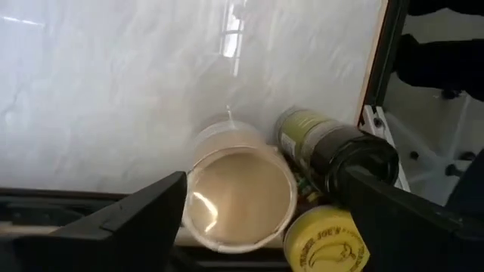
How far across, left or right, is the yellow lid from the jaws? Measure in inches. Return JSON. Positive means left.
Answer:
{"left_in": -1.4}
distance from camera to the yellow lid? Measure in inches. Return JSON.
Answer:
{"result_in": 5.5}
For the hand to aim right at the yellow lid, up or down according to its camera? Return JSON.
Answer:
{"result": "down"}
